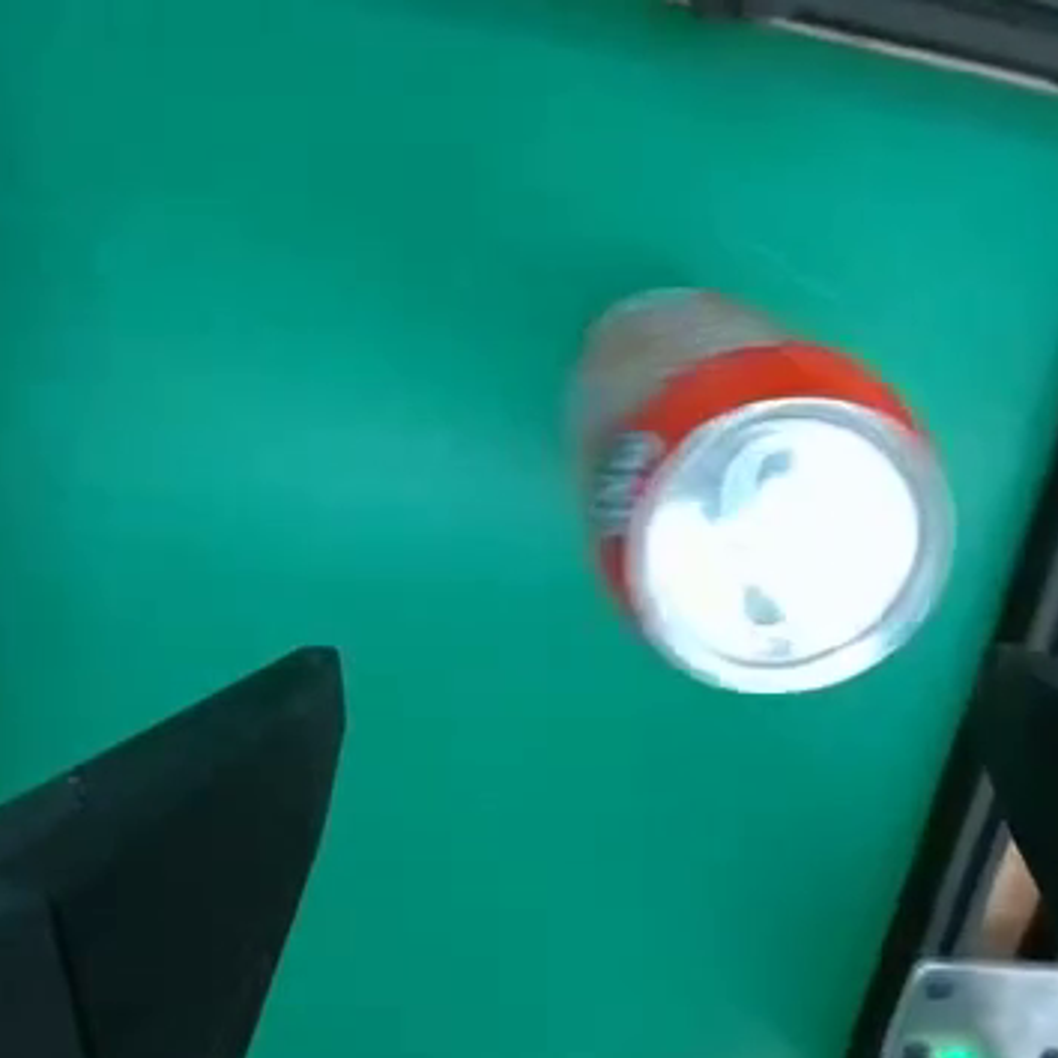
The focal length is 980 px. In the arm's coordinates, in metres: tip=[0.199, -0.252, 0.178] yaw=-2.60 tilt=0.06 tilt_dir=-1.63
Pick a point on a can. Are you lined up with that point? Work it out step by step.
Can: pixel (760, 536)
Going straight down, the gripper lands at: (637, 534)
Gap right in the picture ~ 0.021 m
Gap up in the picture ~ -0.001 m
Picture right, in the arm's axes = (cos(yaw), sin(yaw)) = (cos(-2.60), sin(-2.60)) = (-0.857, -0.516)
Picture up, in the arm's axes = (-sin(yaw), cos(yaw)) = (0.516, -0.857)
Move = gap right * picture right + gap up * picture up = 0.021 * (-0.857, -0.516) + (-0.001) * (0.516, -0.857) = (-0.019, -0.010) m
Goal = tip + move = (0.199, -0.252) + (-0.019, -0.010) = (0.180, -0.262) m
Length of the move = sqrt((-0.019)**2 + (-0.010)**2) = 0.021 m
Lined up (within 0.02 m)? 0.021 >= 0.02, so no
